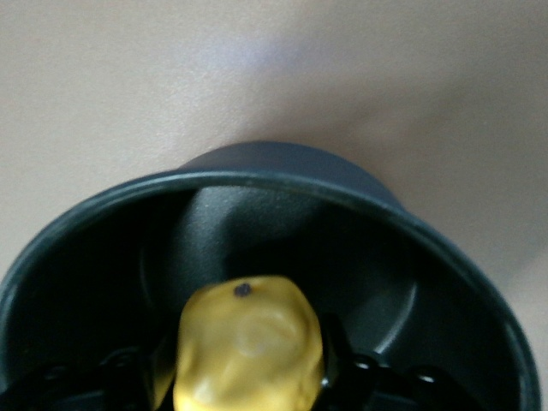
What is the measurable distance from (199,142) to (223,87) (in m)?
0.029

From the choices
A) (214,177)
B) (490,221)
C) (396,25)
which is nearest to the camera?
(214,177)

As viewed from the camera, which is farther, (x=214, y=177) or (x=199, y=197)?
(x=199, y=197)

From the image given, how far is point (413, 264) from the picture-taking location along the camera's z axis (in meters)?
0.163

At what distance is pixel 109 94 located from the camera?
6.30 inches

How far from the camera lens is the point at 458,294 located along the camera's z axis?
128 mm

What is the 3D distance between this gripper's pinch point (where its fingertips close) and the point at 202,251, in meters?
0.047

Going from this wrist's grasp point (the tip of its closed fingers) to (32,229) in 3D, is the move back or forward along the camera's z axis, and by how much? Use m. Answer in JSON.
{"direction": "forward", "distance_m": 0.025}

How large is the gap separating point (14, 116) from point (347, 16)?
17.1 centimetres

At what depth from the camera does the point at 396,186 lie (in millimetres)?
159

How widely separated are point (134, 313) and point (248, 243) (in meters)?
0.065

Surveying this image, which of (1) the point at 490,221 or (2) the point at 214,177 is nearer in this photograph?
(2) the point at 214,177

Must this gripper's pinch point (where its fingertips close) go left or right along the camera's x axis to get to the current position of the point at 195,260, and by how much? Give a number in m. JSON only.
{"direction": "left", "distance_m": 0.032}

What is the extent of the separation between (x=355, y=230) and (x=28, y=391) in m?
0.137

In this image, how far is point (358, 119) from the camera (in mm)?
152

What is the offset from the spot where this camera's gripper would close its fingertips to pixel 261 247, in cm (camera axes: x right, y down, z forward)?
(0.3, -3.9, 0.6)

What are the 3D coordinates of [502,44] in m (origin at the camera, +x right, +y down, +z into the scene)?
(0.094, -0.067, 0.137)

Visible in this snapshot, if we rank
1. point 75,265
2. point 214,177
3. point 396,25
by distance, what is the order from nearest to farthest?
point 214,177, point 75,265, point 396,25

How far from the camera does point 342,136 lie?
0.155 meters

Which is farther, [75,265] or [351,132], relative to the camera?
[351,132]

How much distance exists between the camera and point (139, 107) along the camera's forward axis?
0.160 meters

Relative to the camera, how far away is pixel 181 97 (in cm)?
15.7

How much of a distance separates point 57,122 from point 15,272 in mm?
108

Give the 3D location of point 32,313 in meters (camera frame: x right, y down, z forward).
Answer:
(-0.075, 0.033, 0.102)

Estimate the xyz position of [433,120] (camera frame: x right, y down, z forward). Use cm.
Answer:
(7.1, -3.9, 14.9)

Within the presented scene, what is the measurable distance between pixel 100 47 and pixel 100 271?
0.339 feet

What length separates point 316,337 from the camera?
12.2 centimetres
